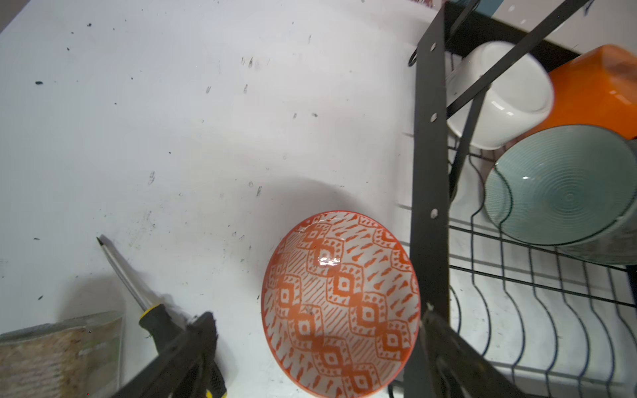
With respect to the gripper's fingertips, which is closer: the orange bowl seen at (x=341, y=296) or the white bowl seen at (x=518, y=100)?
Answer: orange bowl
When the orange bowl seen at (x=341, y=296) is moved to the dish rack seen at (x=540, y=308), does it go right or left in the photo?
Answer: right
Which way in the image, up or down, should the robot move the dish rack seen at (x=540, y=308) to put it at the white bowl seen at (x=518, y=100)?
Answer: up
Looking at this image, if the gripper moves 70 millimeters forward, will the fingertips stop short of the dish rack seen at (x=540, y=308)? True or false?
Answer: true
